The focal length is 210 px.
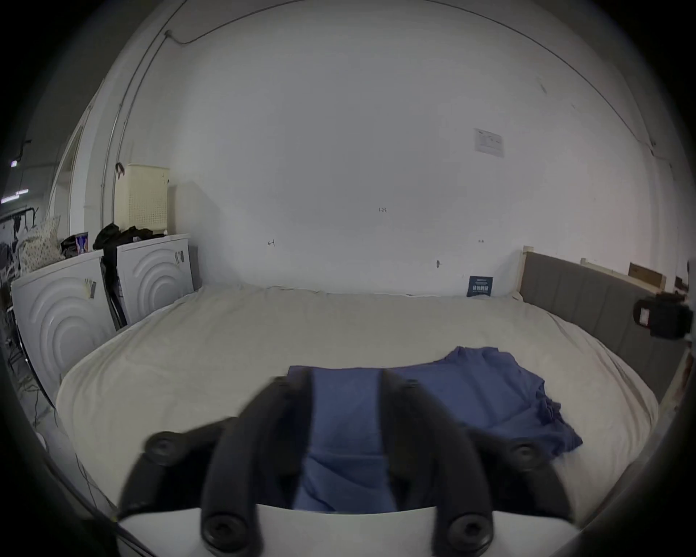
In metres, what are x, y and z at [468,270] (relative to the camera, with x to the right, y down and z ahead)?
(0.725, -0.055, 1.117)

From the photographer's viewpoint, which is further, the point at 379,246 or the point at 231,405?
the point at 379,246

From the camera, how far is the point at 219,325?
66.1 cm

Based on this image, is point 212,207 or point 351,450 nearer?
point 351,450

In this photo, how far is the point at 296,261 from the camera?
1184mm

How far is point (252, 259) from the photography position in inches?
47.43

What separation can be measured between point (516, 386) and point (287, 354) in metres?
0.633

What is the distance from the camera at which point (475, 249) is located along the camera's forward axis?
1081 millimetres

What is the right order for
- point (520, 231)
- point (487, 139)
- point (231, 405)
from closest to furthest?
point (231, 405)
point (487, 139)
point (520, 231)

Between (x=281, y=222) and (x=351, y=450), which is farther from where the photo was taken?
(x=281, y=222)

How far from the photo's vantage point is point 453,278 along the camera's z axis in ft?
3.732

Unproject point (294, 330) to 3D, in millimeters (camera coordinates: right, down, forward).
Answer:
(-186, 175, 688)

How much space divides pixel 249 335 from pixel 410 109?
4.544 feet

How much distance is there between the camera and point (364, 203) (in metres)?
1.073

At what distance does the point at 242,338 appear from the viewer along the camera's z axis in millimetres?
599

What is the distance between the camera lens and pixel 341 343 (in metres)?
0.622

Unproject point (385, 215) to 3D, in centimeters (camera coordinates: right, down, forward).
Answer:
(20.4, -35.0, 107.9)

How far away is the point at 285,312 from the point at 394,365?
50.0cm

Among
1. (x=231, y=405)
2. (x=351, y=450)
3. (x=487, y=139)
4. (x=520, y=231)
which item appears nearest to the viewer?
(x=351, y=450)

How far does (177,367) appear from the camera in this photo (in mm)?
405

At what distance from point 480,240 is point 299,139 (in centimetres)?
121.7

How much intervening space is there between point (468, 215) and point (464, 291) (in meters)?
0.456

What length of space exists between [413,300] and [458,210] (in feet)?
1.928
